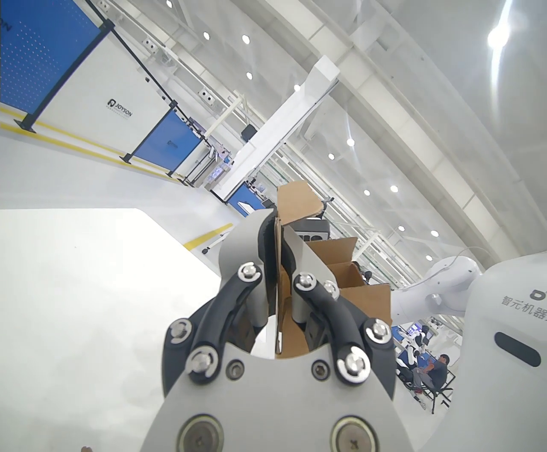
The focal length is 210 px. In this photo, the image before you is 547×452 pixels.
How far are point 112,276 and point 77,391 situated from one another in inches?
8.32

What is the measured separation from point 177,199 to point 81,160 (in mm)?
1474

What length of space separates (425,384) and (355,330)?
6008 mm

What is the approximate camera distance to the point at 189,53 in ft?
17.26

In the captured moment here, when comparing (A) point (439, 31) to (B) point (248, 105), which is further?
(B) point (248, 105)

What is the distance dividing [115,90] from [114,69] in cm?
22.9

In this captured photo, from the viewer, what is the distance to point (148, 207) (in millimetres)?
2310

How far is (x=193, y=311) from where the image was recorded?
0.48 meters

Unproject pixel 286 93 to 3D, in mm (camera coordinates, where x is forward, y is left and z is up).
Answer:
(4919, -197, 3244)

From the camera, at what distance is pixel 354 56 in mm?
3553

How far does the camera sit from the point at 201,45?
524.1cm

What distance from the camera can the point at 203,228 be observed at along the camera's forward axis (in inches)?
124.74

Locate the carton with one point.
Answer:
[367,299]

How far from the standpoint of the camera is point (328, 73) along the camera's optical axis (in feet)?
11.59

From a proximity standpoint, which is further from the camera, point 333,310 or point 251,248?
point 251,248

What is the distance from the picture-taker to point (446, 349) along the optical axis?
4.72 metres

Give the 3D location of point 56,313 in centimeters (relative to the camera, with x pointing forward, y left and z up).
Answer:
(25.2, 29.9, -11.8)

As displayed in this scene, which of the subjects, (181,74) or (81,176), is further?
(181,74)
